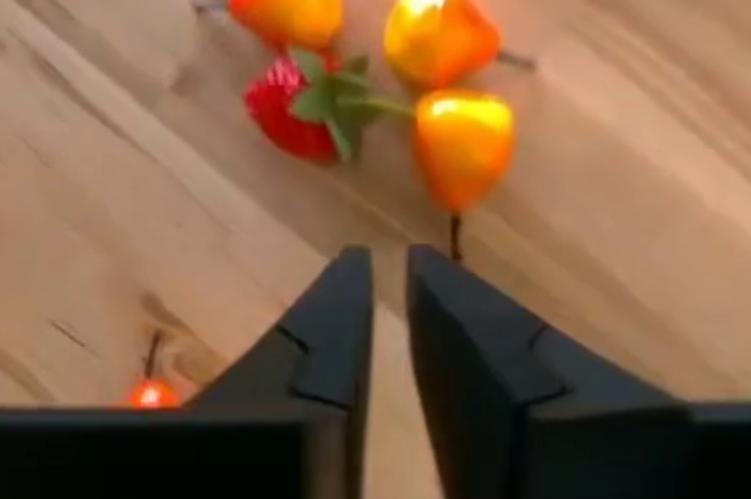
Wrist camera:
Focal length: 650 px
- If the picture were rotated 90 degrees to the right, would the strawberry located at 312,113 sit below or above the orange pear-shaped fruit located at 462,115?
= above
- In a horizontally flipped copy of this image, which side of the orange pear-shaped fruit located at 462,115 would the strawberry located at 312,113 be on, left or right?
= right
